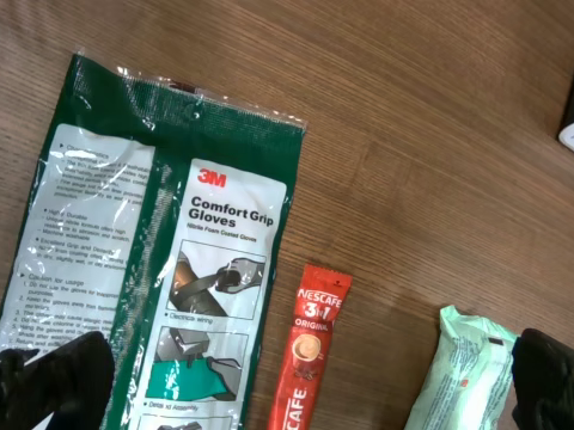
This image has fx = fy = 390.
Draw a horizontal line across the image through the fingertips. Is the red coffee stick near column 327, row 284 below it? No.
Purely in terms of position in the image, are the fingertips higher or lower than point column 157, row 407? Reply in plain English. In the image, the fingertips appear higher than point column 157, row 407.
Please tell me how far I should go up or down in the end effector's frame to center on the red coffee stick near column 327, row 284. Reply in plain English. For the arm to point straight at the red coffee stick near column 327, row 284, its up/down shift in the gripper frame is 7.6 centimeters down.
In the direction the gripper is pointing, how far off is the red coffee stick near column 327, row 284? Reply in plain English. Ignoring sideways offset, the red coffee stick near column 327, row 284 is ahead of the fingertips along the tool axis by 13.3 centimeters.
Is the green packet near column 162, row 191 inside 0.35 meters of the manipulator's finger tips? Yes.
